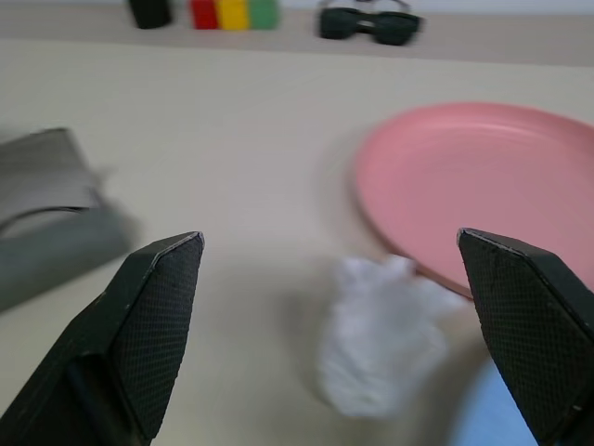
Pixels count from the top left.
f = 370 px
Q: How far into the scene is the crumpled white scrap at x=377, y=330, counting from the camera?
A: approx. 16.3cm
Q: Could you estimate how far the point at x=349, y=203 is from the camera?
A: approx. 25.4cm
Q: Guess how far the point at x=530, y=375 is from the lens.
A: approx. 7.1cm
